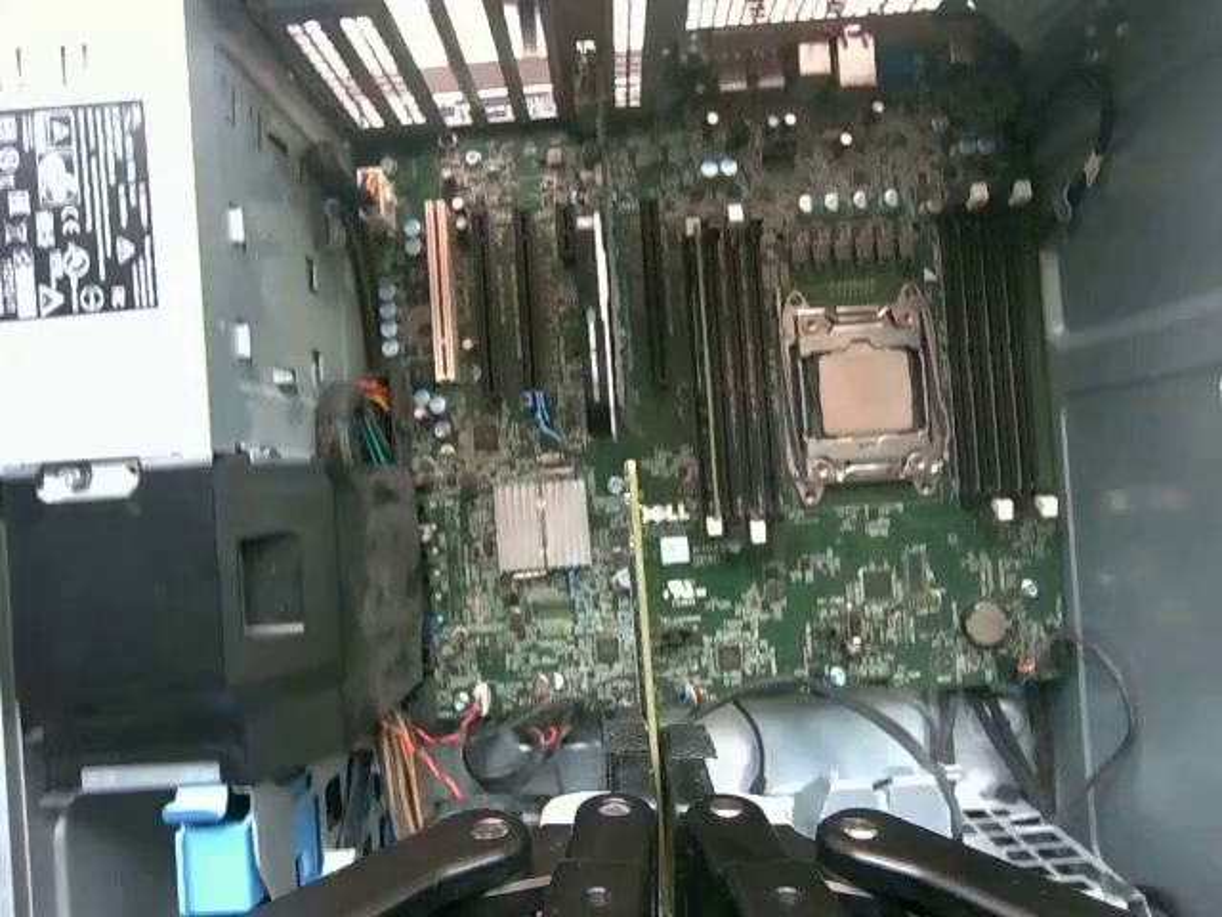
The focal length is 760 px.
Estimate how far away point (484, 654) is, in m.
0.368
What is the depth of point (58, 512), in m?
0.222
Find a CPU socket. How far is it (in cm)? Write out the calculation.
Position in the image: (863, 392)
Edge pixels: (858, 306), (869, 479)
Apparent size = sqrt((869 - 858)^2 + (479 - 306)^2) = 173 px
Physical size: about 8.3 cm
Depth = focal length * physical size / apparent size = 760 * 8.3 / 173 = 36.5 cm
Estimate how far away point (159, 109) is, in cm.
22.5
